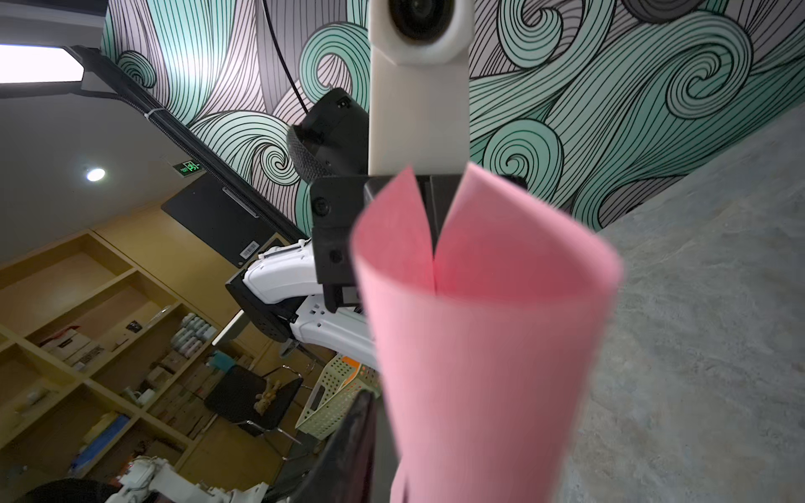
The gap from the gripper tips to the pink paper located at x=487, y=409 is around 48 mm.
